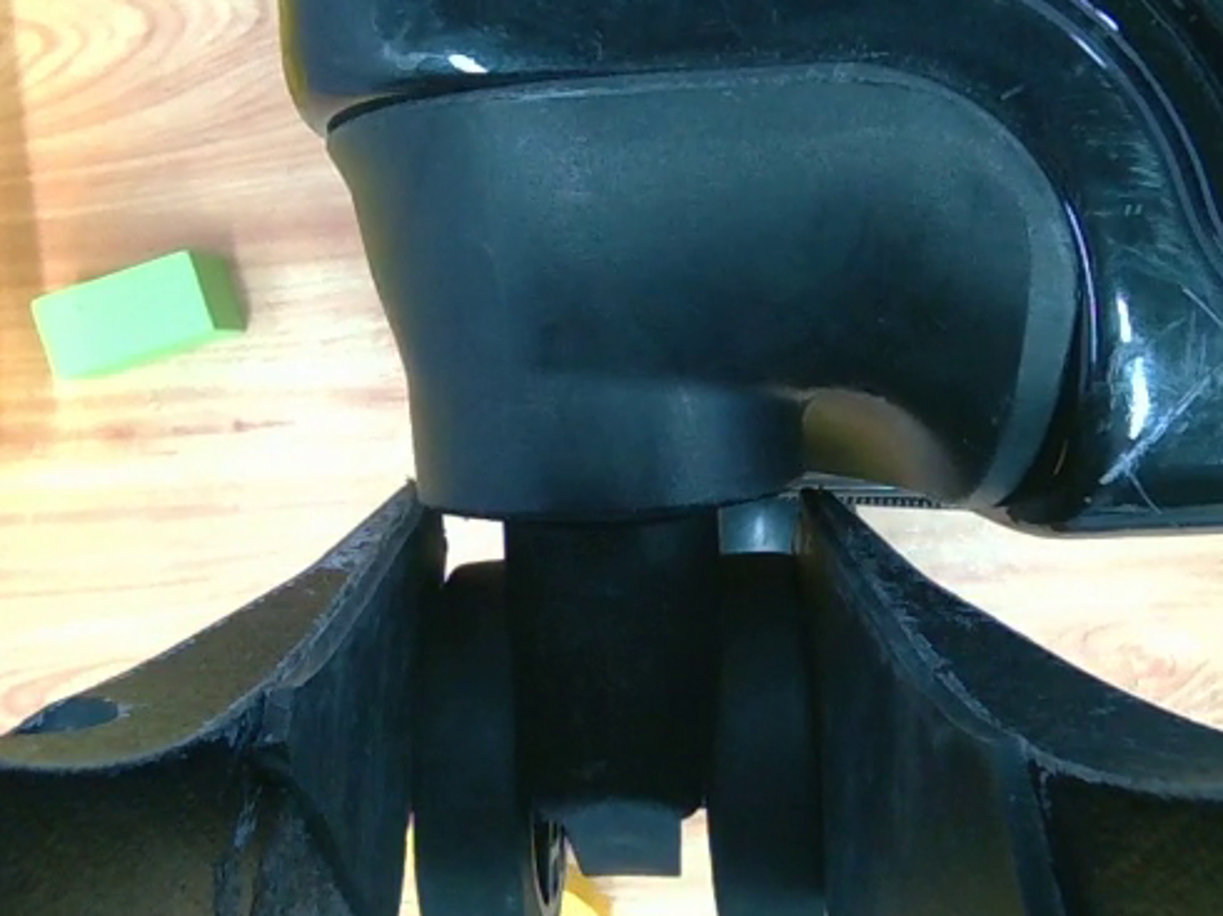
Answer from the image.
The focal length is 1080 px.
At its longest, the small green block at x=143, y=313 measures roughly 55 mm.
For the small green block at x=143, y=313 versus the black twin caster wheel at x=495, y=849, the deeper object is the small green block.
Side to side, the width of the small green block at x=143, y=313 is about 27 mm.
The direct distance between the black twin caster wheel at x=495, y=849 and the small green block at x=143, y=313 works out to 246 mm.
